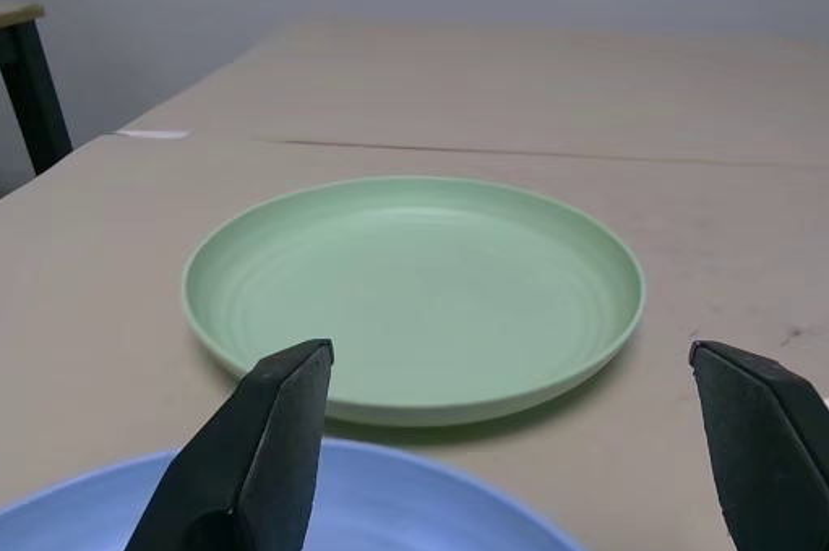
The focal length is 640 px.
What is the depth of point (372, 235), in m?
0.334
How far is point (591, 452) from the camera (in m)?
0.218
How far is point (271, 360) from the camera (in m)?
0.111
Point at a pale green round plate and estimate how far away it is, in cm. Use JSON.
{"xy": [469, 298], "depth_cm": 28.9}
